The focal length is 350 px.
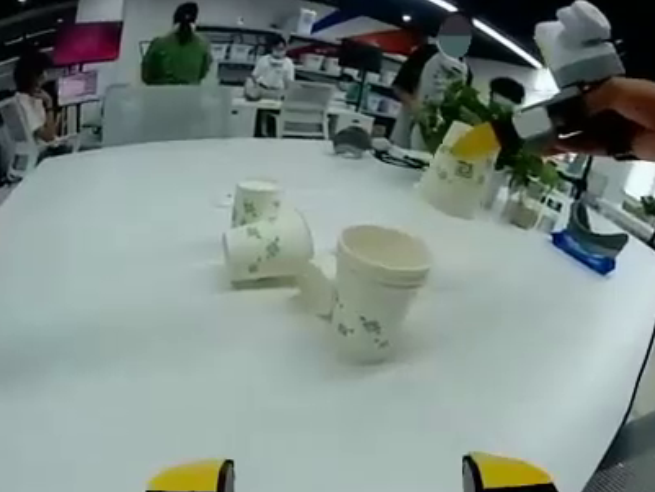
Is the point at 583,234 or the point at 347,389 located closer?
the point at 347,389

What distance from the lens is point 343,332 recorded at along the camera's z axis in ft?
0.901

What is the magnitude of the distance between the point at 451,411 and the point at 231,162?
740mm

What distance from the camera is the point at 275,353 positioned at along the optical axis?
273 mm

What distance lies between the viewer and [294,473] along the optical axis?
17.8 centimetres

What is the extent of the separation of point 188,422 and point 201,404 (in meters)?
0.018

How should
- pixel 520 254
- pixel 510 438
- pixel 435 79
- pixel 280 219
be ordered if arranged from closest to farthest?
1. pixel 510 438
2. pixel 280 219
3. pixel 520 254
4. pixel 435 79

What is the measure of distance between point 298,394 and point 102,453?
151 millimetres

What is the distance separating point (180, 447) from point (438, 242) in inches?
18.95

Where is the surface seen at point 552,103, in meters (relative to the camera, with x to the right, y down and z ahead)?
(0.183, -0.128, 0.228)

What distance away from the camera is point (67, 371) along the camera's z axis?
207 millimetres

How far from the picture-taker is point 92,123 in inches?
125.42

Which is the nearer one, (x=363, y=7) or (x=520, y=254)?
(x=520, y=254)

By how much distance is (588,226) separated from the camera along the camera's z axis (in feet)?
2.200

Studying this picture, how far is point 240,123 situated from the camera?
104.66 inches

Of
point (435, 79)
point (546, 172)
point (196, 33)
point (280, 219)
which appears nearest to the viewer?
point (280, 219)

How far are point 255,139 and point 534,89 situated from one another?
5538 mm

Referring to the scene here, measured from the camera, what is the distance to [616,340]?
373 mm

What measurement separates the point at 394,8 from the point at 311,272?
5.899m

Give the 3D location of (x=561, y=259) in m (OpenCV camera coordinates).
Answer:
(0.505, 0.010, 0.629)

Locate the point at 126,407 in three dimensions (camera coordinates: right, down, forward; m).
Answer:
(-0.145, 0.107, 0.195)

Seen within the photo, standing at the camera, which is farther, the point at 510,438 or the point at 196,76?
the point at 196,76

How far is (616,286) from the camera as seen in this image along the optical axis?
57.1 cm
